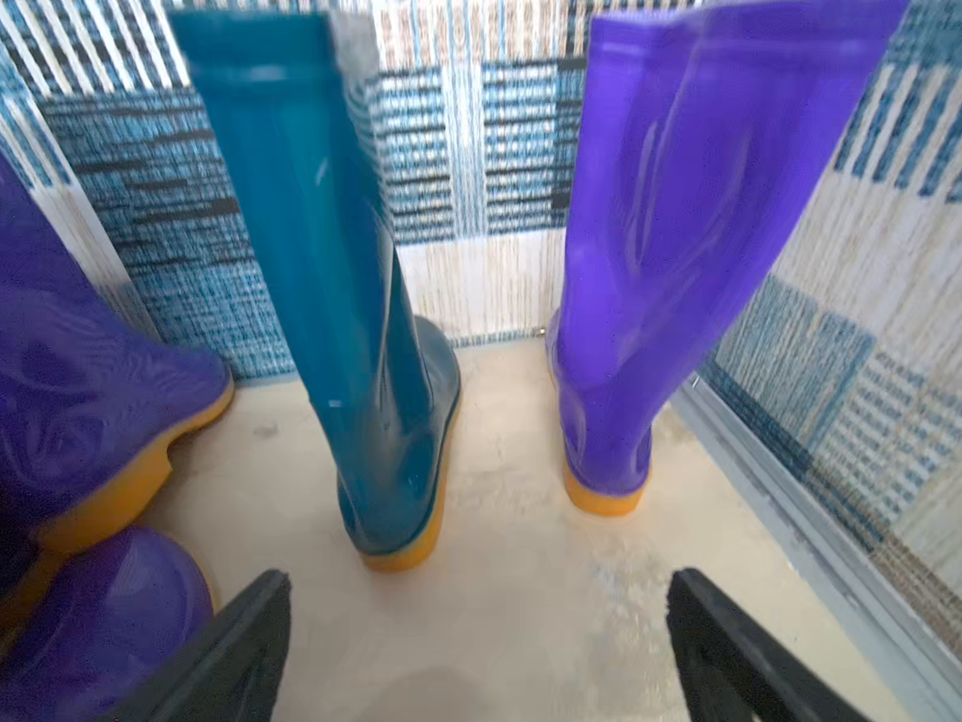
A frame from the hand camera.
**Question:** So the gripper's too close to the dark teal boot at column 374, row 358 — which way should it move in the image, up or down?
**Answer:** Down

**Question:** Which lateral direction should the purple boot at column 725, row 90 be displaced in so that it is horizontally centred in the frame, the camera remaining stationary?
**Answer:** Left

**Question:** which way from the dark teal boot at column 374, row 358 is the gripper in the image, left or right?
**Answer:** Right

